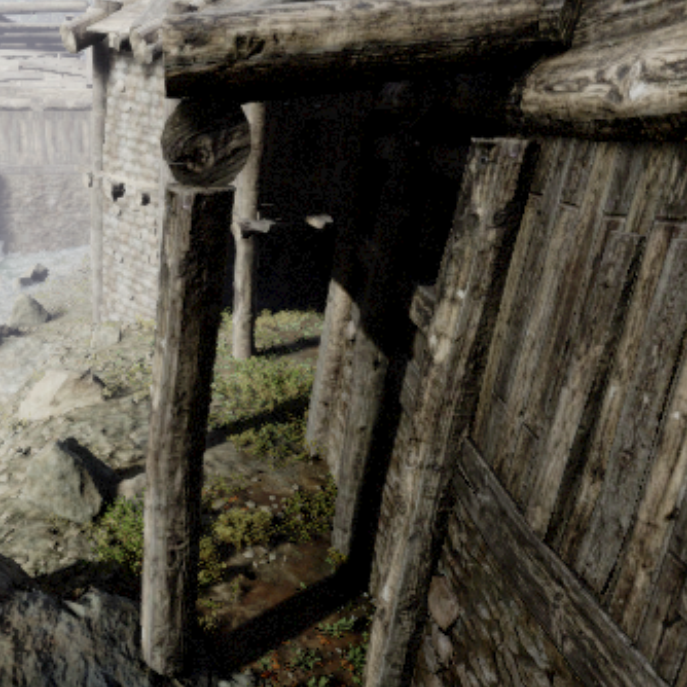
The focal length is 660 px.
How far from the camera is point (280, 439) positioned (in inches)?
408

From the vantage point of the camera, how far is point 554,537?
3.47 meters

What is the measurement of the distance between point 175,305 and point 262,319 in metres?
11.4

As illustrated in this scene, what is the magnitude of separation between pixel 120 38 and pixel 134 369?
6.26 meters

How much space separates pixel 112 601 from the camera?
5676mm

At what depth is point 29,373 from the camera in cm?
1357

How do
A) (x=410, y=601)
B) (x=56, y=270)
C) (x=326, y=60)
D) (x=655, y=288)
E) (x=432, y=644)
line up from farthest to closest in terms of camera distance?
(x=56, y=270), (x=410, y=601), (x=432, y=644), (x=326, y=60), (x=655, y=288)

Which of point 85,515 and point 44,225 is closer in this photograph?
point 85,515

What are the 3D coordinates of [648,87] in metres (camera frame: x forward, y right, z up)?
(2.94, 1.28, 1.05)

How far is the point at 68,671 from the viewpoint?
4.70 meters

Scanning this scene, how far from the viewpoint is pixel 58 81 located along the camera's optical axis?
1094 inches

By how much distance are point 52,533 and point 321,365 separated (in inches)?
166

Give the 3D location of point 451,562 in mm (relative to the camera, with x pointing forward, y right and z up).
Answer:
(4808, 806, -1663)

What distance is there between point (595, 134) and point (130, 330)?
13001 mm

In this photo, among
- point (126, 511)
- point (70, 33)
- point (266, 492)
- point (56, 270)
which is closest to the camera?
point (126, 511)

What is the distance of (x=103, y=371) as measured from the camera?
497 inches

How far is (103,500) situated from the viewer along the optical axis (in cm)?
782

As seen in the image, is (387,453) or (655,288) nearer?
(655,288)

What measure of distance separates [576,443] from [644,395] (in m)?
0.54

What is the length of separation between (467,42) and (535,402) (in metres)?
2.18

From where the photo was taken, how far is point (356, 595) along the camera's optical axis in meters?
7.03

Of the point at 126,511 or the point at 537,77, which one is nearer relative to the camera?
the point at 537,77

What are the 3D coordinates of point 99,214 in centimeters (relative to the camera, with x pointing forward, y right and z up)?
(1555, -568, 289)
